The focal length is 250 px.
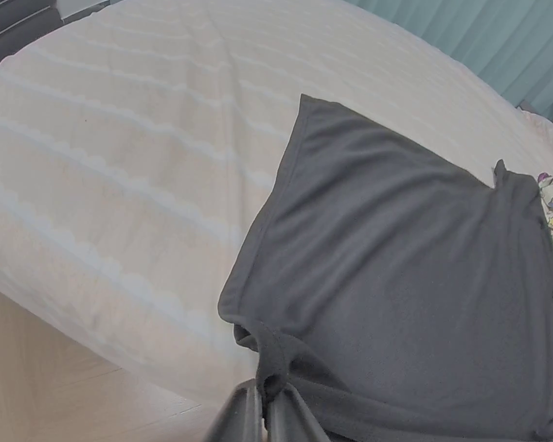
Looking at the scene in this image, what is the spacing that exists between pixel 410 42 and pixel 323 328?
43.91 inches

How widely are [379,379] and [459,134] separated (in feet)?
1.721

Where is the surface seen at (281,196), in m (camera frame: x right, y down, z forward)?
(0.005, -0.024, 0.245)

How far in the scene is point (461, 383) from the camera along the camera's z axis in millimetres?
187

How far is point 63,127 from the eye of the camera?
0.231 m

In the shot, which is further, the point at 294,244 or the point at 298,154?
the point at 298,154

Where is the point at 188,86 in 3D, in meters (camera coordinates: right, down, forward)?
(-0.114, -0.181, 0.309)

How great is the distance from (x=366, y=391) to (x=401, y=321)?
0.231 feet

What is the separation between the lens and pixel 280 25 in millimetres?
518

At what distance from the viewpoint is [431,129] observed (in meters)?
0.426

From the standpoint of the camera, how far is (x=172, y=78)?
313mm

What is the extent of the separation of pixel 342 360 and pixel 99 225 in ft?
0.755

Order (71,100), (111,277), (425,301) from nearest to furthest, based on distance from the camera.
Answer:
(111,277), (425,301), (71,100)

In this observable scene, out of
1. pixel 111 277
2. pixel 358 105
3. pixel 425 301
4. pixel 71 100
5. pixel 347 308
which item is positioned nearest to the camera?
pixel 111 277

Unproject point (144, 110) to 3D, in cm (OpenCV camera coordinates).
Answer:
(-15.3, -13.4, 26.9)

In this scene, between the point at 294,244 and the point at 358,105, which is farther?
the point at 358,105

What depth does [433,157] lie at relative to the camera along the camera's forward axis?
36.1 centimetres

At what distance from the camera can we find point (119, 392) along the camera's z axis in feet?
1.389

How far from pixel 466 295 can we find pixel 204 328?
0.282m

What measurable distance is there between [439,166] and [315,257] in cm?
28.3

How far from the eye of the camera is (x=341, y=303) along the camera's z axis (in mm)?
200

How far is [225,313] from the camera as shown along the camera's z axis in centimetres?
17.8
